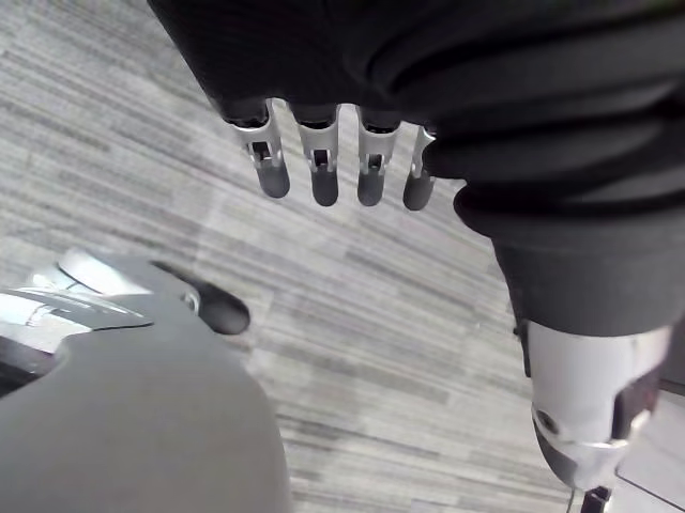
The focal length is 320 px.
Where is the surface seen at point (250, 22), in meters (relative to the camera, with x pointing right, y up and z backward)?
(-0.020, 0.049, -0.064)

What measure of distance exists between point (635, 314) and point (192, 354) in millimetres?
268

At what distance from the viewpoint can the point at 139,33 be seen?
0.49 meters

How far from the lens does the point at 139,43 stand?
49.4cm

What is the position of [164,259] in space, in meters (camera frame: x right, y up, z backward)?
(-0.306, 0.011, -0.523)

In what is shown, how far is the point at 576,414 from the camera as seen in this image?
90mm

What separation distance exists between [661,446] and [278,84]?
1.08 meters

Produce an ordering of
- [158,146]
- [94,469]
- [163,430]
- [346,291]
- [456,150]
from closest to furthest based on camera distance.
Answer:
[456,150], [94,469], [163,430], [158,146], [346,291]

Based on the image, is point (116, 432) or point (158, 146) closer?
point (116, 432)

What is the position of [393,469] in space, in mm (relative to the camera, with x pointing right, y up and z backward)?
(91, -444, -697)

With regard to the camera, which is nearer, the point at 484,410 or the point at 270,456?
the point at 270,456

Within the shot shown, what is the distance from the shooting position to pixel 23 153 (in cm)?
44.8

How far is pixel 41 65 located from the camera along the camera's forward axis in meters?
0.45

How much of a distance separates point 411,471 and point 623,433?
74.5 cm

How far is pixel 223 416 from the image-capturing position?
19.7cm

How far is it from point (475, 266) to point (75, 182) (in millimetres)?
769

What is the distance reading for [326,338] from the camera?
24.82 inches

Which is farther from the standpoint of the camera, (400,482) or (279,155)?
(400,482)

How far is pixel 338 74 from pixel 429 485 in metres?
0.88

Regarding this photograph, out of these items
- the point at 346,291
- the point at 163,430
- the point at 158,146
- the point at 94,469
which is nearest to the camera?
the point at 94,469

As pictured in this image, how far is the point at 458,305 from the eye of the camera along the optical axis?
2.429ft

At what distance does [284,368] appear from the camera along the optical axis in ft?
1.98

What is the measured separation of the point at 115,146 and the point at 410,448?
79.7 cm
